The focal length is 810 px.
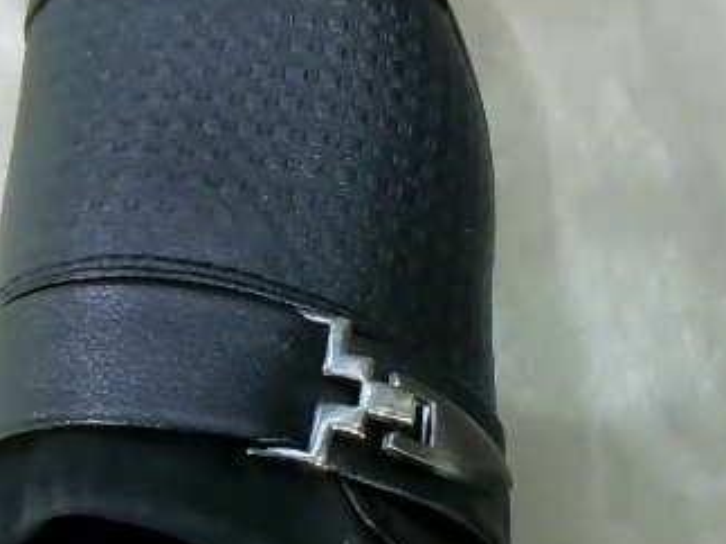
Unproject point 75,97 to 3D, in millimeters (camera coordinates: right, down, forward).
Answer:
(-43, -26, 116)

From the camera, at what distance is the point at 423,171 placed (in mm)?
123

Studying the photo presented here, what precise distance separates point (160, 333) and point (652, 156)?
0.503 ft

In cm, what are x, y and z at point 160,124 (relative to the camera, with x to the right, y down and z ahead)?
(-2.8, -2.1, 11.0)

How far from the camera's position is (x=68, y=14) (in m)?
0.12

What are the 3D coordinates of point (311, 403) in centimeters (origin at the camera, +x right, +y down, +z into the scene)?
(-0.6, 1.5, 9.4)

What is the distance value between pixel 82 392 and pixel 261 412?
0.02 metres

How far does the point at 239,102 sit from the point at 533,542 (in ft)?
0.63

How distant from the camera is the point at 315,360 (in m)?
0.10

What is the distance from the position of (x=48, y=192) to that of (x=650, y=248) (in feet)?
0.53

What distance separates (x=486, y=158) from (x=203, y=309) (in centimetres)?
6.5

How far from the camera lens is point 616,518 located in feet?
0.78

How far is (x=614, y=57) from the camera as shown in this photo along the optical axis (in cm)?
20.8

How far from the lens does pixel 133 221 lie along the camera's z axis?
0.10 m

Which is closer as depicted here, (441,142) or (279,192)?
(279,192)

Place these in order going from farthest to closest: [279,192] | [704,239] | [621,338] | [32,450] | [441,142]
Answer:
[621,338] → [704,239] → [441,142] → [279,192] → [32,450]

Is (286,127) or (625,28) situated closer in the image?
(286,127)

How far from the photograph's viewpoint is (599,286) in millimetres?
231

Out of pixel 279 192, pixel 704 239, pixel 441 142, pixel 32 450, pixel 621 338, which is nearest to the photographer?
pixel 32 450

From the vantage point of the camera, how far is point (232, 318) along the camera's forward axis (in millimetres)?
97

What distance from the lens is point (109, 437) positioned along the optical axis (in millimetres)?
86

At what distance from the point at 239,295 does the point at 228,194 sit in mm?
15

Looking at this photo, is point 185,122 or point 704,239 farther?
point 704,239
